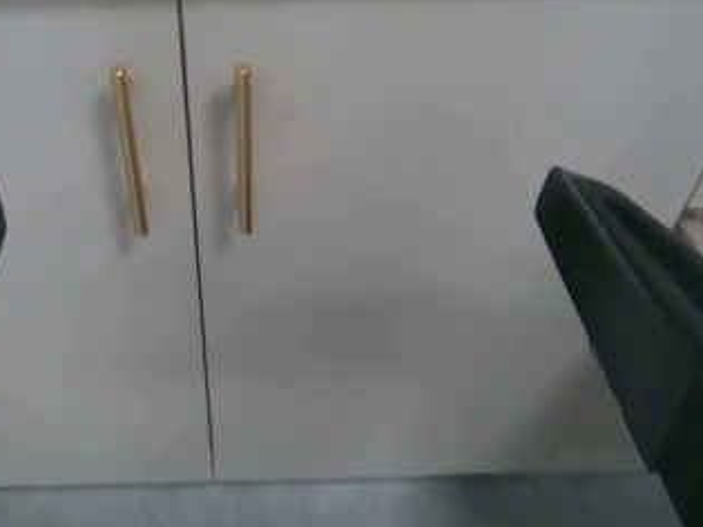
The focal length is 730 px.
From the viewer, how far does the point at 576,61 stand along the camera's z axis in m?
0.496

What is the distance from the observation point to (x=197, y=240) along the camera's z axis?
56.0 centimetres

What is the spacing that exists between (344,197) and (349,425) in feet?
1.083

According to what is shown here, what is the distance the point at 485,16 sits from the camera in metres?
0.457

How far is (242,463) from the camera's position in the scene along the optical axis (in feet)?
2.717

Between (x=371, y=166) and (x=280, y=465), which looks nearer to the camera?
(x=371, y=166)

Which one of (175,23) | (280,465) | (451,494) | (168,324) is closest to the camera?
(175,23)

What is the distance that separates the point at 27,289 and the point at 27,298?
11 mm

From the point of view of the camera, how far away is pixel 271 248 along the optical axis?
58.0cm

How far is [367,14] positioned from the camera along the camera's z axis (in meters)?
0.440

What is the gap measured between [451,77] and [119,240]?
26.9 cm

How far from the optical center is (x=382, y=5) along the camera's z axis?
438 mm

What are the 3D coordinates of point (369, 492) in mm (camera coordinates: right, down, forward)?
(18, 290, 964)

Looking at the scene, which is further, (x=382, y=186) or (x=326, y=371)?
(x=326, y=371)

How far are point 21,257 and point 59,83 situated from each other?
0.170 metres

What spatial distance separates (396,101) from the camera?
1.620 feet

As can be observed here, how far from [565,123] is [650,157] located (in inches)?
3.21

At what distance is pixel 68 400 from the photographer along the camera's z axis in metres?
0.689

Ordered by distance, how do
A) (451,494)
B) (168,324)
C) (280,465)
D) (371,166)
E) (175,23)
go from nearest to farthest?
(175,23) < (371,166) < (168,324) < (280,465) < (451,494)

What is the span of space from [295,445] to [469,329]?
0.807ft

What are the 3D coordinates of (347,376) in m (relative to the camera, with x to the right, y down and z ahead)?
(-0.008, 0.109, 0.729)

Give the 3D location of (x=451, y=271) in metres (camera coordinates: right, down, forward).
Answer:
(0.080, 0.006, 0.638)

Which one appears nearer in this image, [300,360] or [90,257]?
[90,257]
